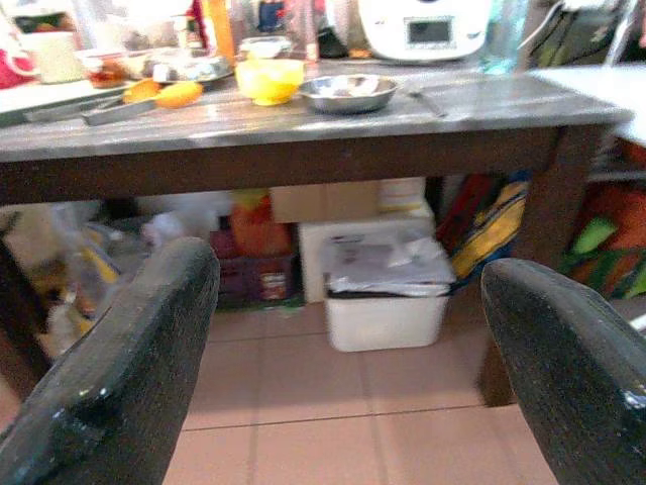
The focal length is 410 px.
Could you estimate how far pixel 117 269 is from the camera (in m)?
1.062

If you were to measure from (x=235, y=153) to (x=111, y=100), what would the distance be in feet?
0.902

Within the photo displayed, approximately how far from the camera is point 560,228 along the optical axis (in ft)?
2.255

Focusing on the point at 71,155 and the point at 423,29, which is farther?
the point at 423,29

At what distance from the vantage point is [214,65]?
77.1 cm

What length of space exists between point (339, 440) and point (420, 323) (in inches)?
13.91

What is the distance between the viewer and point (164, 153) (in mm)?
561

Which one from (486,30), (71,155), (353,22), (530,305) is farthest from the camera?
(353,22)

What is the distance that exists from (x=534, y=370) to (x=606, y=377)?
0.068 feet

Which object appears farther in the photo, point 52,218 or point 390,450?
point 52,218

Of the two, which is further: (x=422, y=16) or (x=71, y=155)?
(x=422, y=16)

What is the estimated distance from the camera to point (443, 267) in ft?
3.323

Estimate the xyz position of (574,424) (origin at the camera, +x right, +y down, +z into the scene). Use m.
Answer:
(0.042, 0.031, 0.068)

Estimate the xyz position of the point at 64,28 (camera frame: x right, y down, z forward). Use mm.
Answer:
(-617, -501, 960)

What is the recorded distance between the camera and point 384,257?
105.0cm

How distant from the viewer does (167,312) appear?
69mm

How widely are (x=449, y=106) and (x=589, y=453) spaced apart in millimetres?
603

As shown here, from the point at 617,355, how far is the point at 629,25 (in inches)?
40.93

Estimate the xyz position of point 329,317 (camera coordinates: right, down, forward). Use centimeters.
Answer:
(0.9, 19.9, 107.3)

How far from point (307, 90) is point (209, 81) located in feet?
0.797

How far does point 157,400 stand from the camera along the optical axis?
6.7 cm

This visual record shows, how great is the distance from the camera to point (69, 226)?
1.101m

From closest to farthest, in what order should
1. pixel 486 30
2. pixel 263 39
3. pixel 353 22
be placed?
1. pixel 486 30
2. pixel 263 39
3. pixel 353 22
